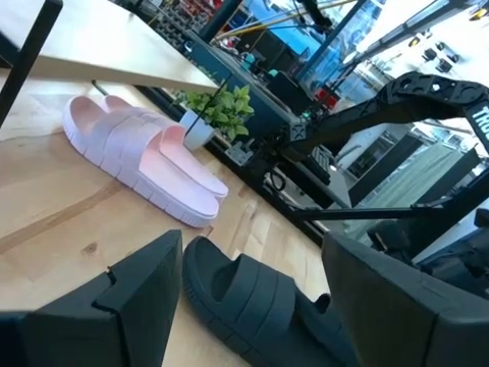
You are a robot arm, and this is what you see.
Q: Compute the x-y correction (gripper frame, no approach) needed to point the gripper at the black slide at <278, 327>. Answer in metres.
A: right 0.042 metres; down 0.182 metres
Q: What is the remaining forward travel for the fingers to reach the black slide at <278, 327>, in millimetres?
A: approximately 156 millimetres
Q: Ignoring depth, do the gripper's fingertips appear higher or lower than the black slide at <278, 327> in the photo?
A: higher
